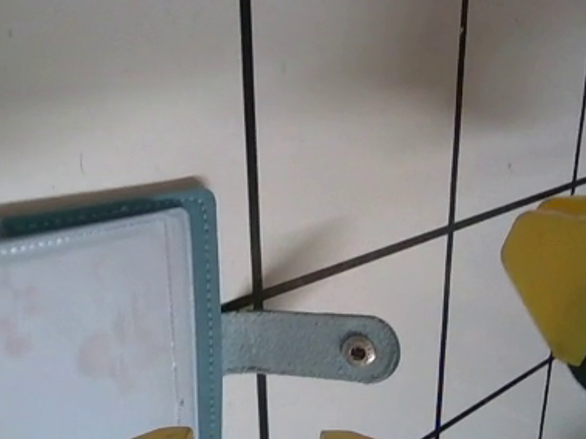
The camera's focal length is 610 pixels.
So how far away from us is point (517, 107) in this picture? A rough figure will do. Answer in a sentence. The z-distance from the camera to point (517, 107) is 27 cm.
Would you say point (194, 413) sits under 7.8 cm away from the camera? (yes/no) no
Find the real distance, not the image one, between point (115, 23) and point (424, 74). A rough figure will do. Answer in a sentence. The actual distance between point (115, 23) and point (424, 74) is close to 12 cm.
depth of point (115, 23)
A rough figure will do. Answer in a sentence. Point (115, 23) sits 15 cm from the camera.
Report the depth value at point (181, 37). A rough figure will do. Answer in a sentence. In camera coordinates, point (181, 37) has a depth of 16 cm.
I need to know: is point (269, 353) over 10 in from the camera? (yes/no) no
